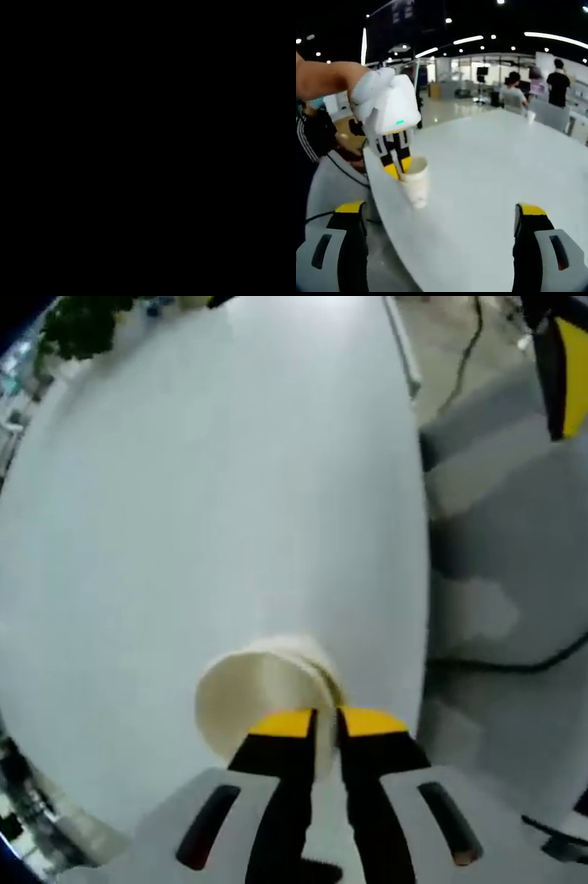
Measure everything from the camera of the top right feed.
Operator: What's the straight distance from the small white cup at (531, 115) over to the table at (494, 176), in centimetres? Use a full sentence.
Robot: The real-world distance between the small white cup at (531, 115) and the table at (494, 176) is approximately 71.9 cm.
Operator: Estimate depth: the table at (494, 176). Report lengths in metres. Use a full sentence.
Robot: The table at (494, 176) sits 0.389 m from the camera.
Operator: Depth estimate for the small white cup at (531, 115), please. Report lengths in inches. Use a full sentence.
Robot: The camera is separated from the small white cup at (531, 115) by 30.8 in.
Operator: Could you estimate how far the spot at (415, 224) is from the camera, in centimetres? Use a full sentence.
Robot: The spot at (415, 224) sits 26.0 cm from the camera.
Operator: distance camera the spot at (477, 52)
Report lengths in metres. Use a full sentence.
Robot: The distance from the camera to the spot at (477, 52) is 4.320 m.
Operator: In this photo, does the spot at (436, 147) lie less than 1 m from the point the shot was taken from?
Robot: yes
